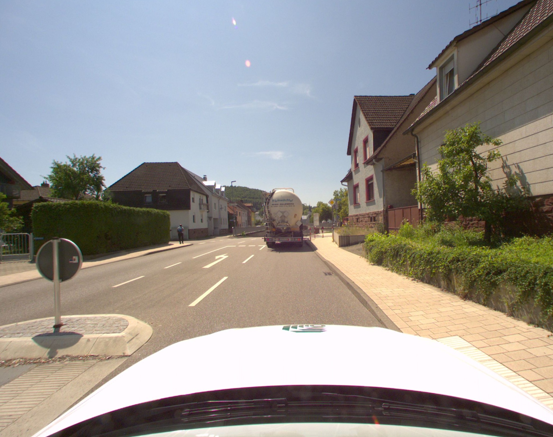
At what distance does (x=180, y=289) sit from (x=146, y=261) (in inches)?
261

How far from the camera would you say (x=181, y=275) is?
871 cm

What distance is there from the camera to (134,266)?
11.1 meters

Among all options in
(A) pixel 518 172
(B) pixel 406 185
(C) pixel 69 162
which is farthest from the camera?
(C) pixel 69 162

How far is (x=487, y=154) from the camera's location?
6.82m

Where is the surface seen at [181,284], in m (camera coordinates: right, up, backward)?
(-2.52, -1.76, -7.34)

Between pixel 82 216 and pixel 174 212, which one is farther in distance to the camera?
pixel 174 212

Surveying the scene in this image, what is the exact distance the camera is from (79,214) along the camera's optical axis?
13.8 metres

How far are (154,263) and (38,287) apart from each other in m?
4.37

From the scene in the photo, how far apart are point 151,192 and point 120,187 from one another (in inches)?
173

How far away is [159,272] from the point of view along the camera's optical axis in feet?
31.0

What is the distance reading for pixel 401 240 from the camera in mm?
8177

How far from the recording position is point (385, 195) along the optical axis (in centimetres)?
1520

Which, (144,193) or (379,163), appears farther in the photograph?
(144,193)

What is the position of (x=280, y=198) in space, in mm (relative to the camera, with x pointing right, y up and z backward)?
(291, 1167, -16180)

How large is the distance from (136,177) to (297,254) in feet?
111

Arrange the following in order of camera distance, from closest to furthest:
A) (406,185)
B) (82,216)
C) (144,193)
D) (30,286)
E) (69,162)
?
(30,286) → (82,216) → (406,185) → (69,162) → (144,193)

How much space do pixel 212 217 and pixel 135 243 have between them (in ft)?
107

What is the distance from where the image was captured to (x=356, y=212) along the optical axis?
2154cm

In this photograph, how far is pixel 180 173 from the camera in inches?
1570

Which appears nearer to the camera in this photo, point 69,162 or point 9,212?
point 9,212

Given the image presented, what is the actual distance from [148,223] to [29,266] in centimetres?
748

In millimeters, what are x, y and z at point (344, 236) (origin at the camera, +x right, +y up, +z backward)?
(4074, -1073, -15259)
